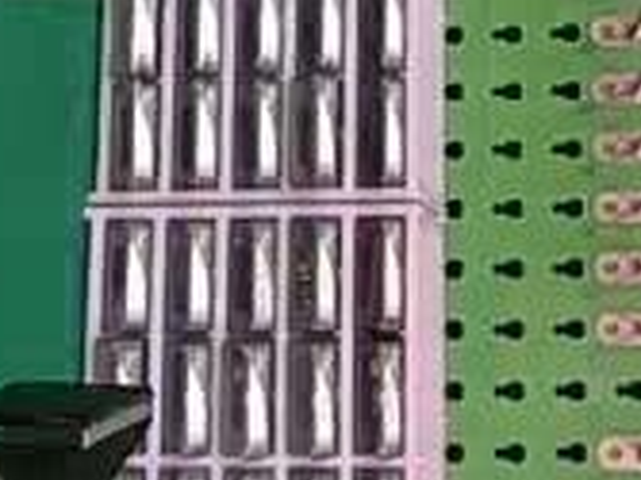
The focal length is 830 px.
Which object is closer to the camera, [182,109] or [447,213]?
[182,109]

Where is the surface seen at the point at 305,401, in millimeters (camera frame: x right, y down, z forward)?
(-7, 103, 557)

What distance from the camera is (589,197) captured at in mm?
658

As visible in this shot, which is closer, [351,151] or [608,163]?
[351,151]

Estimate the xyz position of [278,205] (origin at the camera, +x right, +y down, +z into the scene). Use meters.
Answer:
(-0.025, -0.023, 0.565)

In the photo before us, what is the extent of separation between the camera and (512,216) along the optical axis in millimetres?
695

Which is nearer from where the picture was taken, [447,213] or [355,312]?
[355,312]

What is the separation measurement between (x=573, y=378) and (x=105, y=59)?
0.422m

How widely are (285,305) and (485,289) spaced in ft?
0.643

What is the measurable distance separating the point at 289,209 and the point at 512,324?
0.233 m

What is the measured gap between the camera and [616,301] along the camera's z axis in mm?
649

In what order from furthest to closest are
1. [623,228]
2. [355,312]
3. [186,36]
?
[623,228]
[186,36]
[355,312]

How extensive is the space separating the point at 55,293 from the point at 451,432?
315 mm

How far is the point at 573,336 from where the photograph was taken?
67.3cm

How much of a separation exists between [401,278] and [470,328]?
0.161 m

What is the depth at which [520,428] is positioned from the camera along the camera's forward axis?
2.188 feet

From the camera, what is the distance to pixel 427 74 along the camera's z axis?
60.7 cm

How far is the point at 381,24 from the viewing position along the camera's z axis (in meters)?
0.553

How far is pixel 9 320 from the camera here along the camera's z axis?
0.527 meters

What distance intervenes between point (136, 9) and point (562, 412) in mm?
438

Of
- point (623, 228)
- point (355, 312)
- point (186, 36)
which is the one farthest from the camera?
point (623, 228)

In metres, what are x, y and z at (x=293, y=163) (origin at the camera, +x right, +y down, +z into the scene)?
(-0.015, -0.051, 0.567)

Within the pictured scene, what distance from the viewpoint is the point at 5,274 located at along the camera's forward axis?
20.62 inches
